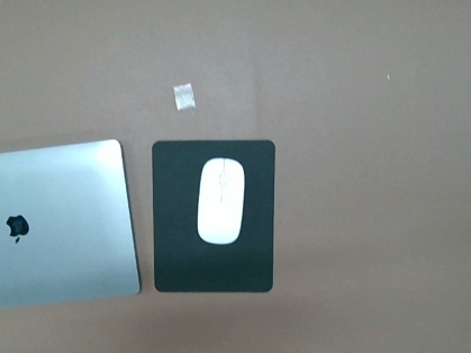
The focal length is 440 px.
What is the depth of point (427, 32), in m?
0.548
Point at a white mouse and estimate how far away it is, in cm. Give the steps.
Position in the image: (222, 187)
Edge pixels: (217, 244), (224, 158)
Apparent size = sqrt((224 - 217)^2 + (244 - 158)^2) = 86 px
Real size ≈ 11.6 cm
Distance from the camera = focal length * real size / apparent size = 440 * 11.6 / 86 = 59.3 cm
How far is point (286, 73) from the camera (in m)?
0.561
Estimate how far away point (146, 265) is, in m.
0.602
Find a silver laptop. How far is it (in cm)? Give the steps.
Position in the image: (19, 228)
Edge pixels: (11, 153), (29, 304)
Apparent size = sqrt((29 - 11)^2 + (304 - 153)^2) = 152 px
Real size ≈ 21.1 cm
Distance from the camera = focal length * real size / apparent size = 440 * 21.1 / 152 = 61.1 cm
